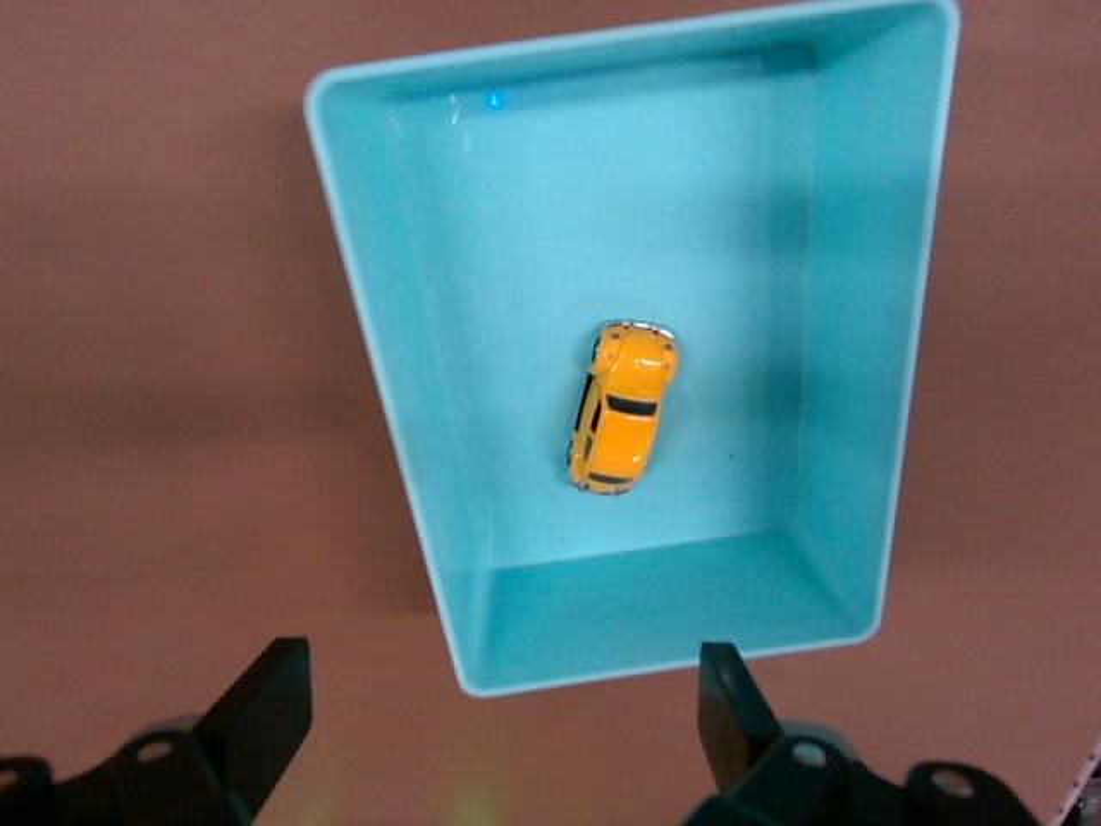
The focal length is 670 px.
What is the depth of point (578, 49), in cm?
25.2
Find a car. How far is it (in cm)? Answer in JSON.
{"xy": [637, 353], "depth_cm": 37.6}
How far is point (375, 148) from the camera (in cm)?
32.1
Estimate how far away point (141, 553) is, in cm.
43.7
